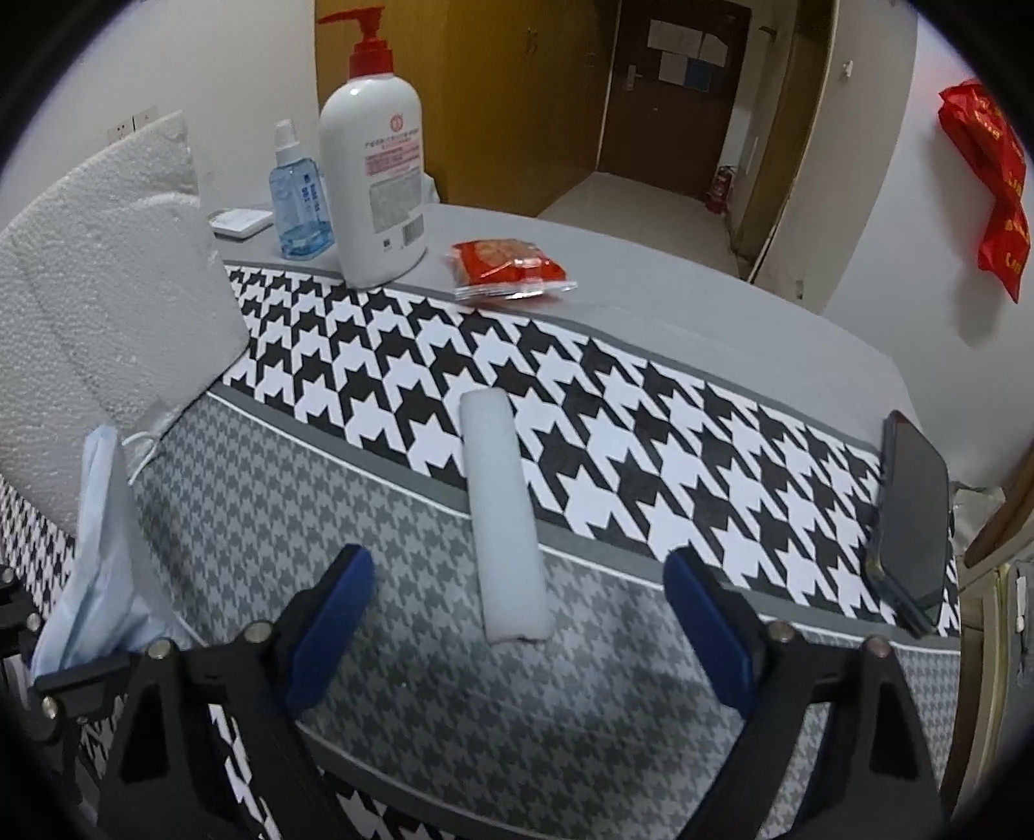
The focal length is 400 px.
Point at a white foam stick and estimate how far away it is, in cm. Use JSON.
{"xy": [511, 572], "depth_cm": 13.2}
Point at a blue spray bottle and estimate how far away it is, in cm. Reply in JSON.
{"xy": [299, 205], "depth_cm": 24.9}
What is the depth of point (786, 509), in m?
0.161
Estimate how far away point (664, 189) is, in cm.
286.7
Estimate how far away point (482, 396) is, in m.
0.177
